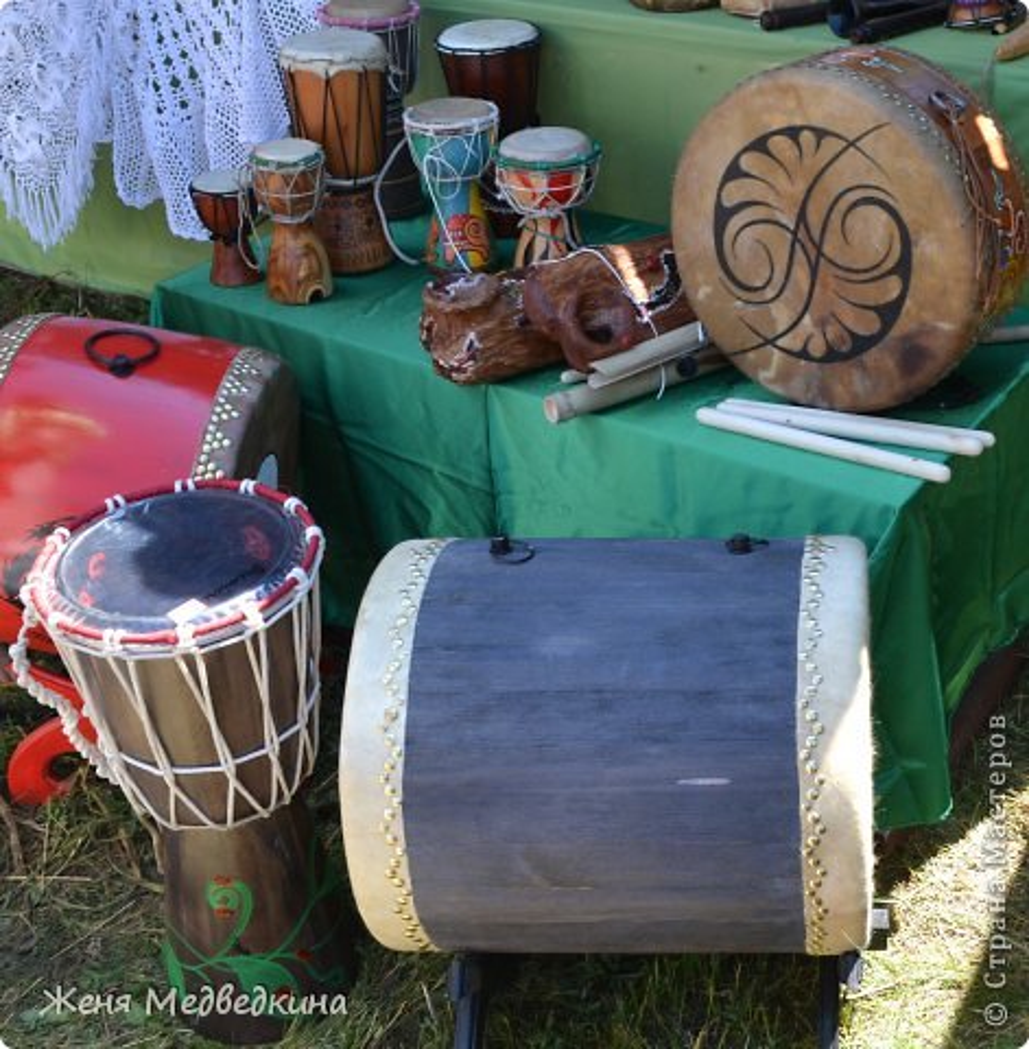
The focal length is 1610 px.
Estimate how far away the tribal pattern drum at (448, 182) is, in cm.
287.3
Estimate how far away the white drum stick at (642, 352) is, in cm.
247.1
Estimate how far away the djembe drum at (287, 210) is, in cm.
292.4
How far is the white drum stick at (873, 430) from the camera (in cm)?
227.5
